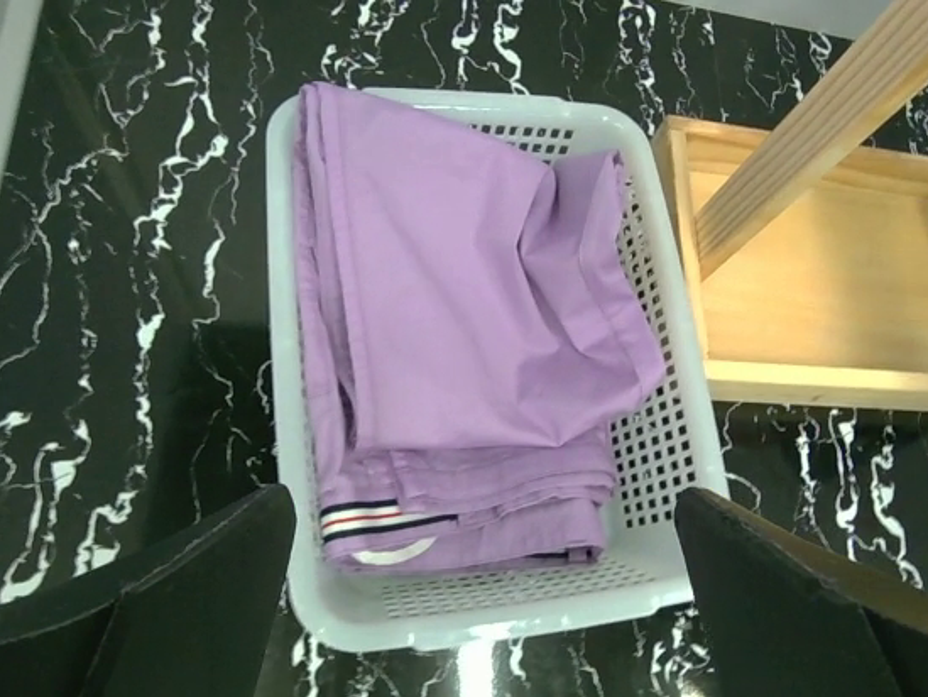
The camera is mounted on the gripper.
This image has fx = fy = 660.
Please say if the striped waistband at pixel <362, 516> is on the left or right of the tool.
left
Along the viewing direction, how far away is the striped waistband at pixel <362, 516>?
37.6cm
